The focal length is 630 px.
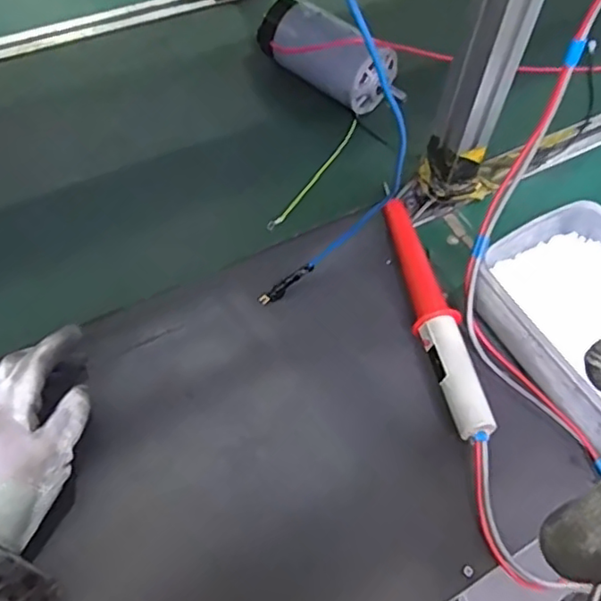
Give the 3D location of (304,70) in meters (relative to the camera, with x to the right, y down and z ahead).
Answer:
(0.004, -0.273, 0.740)

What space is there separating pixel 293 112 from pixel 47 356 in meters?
0.44

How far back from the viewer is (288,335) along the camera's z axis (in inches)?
22.84

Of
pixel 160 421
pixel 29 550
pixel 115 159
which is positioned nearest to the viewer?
pixel 29 550

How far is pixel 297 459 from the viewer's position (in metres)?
0.53

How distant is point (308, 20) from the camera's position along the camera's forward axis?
0.73 meters

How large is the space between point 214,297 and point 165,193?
0.15 m

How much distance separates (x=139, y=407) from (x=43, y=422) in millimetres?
91

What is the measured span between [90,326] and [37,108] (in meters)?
0.32

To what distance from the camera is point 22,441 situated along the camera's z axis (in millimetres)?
439

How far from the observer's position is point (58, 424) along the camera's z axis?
45.8 centimetres

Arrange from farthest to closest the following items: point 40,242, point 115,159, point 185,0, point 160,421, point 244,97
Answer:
point 185,0, point 244,97, point 115,159, point 40,242, point 160,421

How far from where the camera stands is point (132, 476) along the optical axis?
509 mm

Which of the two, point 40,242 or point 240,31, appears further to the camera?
point 240,31

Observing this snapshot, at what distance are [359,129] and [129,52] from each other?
12.12 inches

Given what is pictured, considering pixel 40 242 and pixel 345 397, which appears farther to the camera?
pixel 40 242

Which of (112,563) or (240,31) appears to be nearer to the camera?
(112,563)

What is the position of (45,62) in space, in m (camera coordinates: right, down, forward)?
(-0.310, -0.292, 0.774)

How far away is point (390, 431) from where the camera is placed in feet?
1.78

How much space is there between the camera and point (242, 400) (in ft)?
1.81

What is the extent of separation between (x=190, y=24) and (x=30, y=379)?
0.57 meters

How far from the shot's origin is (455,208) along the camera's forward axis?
66.5cm

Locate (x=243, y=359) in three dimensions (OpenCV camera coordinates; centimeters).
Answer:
(-5.1, 5.2, 56.7)
